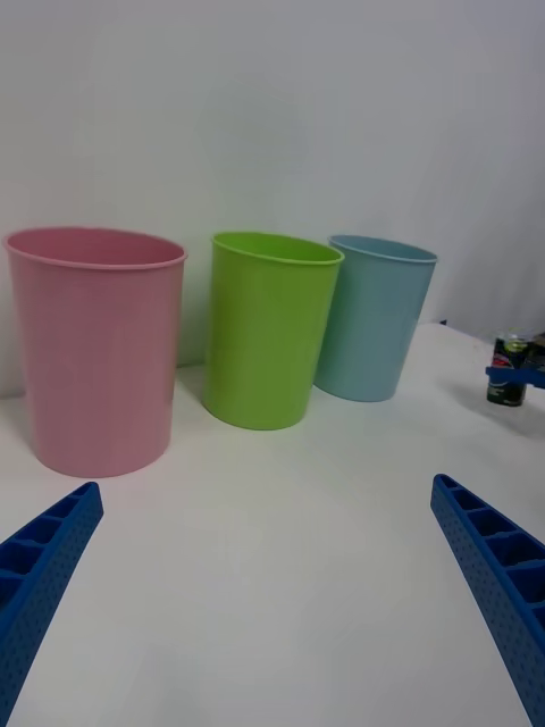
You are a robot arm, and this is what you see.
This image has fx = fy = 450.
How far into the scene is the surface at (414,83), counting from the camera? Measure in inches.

27.3 inches

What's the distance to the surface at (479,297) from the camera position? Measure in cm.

114.0 centimeters

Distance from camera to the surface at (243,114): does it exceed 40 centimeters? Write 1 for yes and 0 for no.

1

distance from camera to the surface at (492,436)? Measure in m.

0.601 meters

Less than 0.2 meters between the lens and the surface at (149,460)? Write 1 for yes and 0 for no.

0

